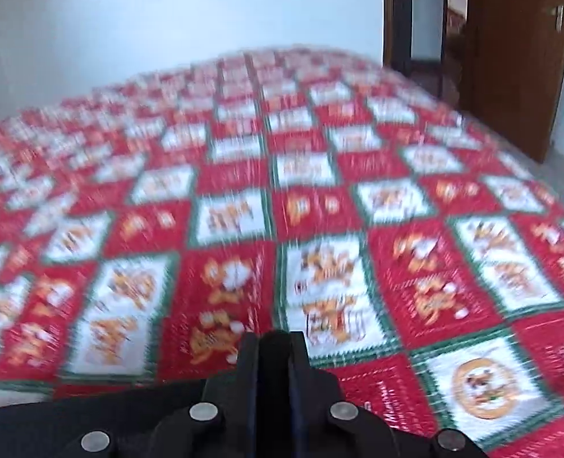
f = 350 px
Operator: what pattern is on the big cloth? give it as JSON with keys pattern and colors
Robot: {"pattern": "checkered patches with small printed figures", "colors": ["red", "white", "green"]}
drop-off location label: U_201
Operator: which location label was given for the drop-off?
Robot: The drop-off location label is U_201.
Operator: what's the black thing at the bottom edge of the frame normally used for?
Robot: gripping and picking up objects
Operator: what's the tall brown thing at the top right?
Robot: It's a door.
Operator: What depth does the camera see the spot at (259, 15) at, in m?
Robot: Looking through the camera, the spot at (259, 15) is about 1.808 meters away.
